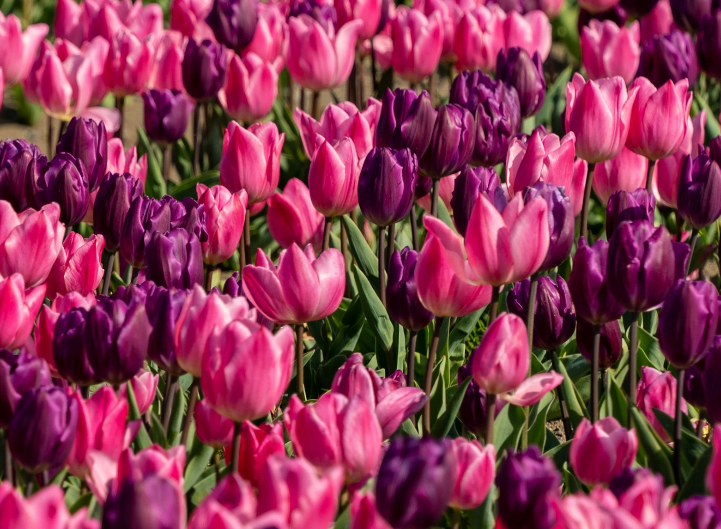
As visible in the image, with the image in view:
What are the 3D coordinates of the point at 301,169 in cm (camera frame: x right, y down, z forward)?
(-16, -26, 626)

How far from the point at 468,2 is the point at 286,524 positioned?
2.98m

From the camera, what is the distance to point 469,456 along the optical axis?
11.6ft

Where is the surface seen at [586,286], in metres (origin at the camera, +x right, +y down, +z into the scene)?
(0.38, 0.04, 3.93)

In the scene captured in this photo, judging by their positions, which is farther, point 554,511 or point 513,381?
point 513,381

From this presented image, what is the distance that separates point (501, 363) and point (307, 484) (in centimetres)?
77

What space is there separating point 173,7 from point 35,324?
2.29m

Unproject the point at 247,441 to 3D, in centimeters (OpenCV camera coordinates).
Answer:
(-17, 27, 355)

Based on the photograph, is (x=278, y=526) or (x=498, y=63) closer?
(x=278, y=526)

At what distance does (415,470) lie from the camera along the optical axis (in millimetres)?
3125

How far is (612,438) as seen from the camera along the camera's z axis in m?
3.61

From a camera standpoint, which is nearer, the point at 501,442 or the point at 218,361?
the point at 218,361

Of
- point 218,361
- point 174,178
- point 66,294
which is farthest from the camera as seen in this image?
point 174,178

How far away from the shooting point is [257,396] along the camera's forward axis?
3496 mm

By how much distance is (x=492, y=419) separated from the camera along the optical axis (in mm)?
3963

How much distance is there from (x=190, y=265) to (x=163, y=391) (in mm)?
360

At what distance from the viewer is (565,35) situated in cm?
745

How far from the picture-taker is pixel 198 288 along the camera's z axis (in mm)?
3832

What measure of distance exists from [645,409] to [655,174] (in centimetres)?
86

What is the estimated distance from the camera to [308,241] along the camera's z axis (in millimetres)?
4386

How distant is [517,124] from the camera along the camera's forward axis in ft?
16.9

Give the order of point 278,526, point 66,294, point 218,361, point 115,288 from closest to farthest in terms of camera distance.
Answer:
point 278,526 → point 218,361 → point 66,294 → point 115,288

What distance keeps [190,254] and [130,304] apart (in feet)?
1.11
